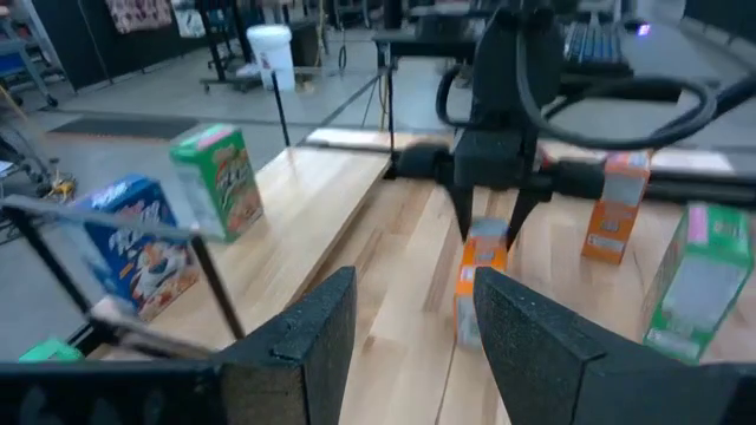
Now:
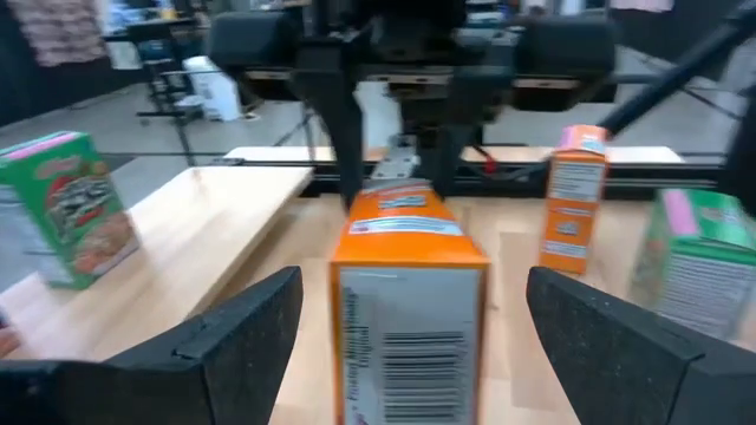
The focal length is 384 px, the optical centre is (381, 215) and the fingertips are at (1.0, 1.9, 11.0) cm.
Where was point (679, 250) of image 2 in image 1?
[691, 255]
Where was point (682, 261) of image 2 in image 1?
[692, 263]
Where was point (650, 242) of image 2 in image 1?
[674, 244]
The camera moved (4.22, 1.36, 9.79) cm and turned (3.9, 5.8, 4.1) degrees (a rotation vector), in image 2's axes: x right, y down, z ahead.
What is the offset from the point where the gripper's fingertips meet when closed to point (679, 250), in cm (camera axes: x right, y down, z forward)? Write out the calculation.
In image 1: (691, 255)
Lens distortion: small
With the camera's turn undone = (691, 255) rotated by (-3.9, -5.8, -4.1) degrees = (636, 258)
Parallax in x = 636 − 679 = -43 px
Pixels from centre = 636 − 381 = 255 px
Depth = (focal length × move right − pixels from centre × move ahead) ÷ parallax = (384 × 4.22 − 255 × 9.79) ÷ (-43) = (1620.48 − 2496.45) ÷ (-43) = -875.97 ÷ (-43) = 20.4 cm
Right of the camera ≈ 16.1 cm
Down from the camera ≈ 1.9 cm
From the fingertips = (right, down, depth) − fingertips = (16.1, 1.9, 20.4) − (1.0, 1.9, 11.0) = (15.1, 0.0, 9.4) cm
Between the fingers? no
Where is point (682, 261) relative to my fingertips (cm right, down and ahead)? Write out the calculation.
In image 1: (692, 263)
Lens distortion: small
With the camera's turn undone = (692, 263) rotated by (-3.9, -5.8, -4.1) degrees = (638, 266)
Parallax in x = 638 − 682 = -44 px
Pixels from centre = 638 − 381 = 257 px
Depth = (focal length × move right − pixels from centre × move ahead) ÷ parallax = (384 × 4.22 − 257 × 9.79) ÷ (-44) = (1620.48 − 2516.03) ÷ (-44) = -895.55 ÷ (-44) = 20.4 cm
Right of the camera ≈ 16.2 cm
Down from the camera ≈ 2.5 cm
From the fingertips = (right, down, depth) − fingertips = (16.2, 2.5, 20.4) − (1.0, 1.9, 11.0) = (15.2, 0.6, 9.4) cm
Between the fingers? no
